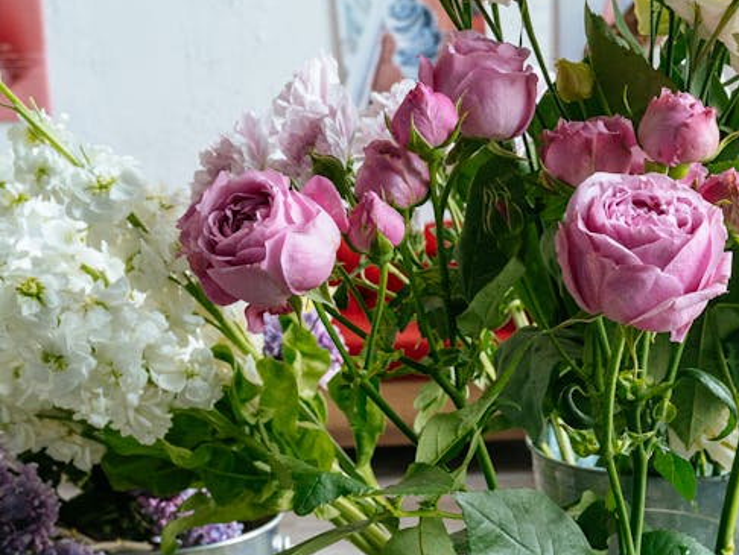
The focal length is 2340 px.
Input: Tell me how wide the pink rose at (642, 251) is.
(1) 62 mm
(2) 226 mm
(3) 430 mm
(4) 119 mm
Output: 1
